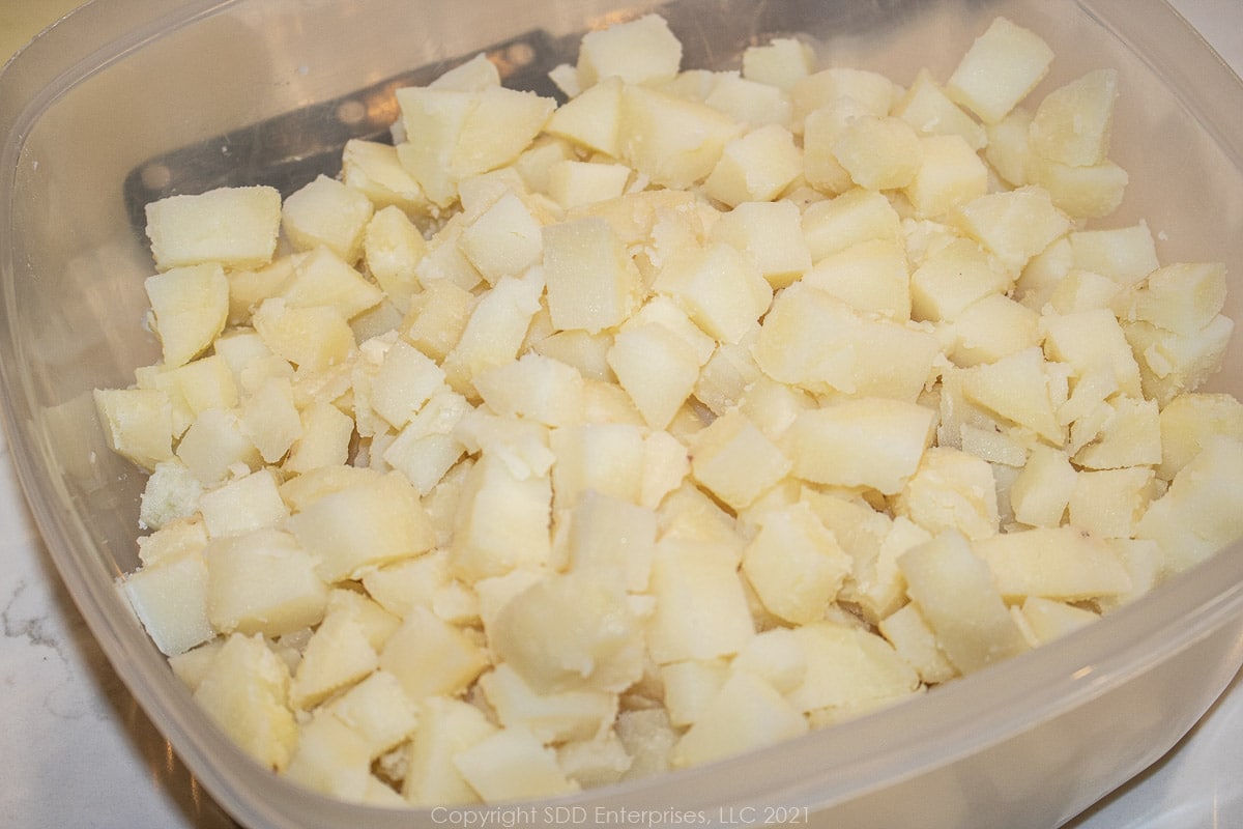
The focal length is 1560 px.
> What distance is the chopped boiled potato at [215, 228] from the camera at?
30 centimeters
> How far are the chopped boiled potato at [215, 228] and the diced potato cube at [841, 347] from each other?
12 centimeters
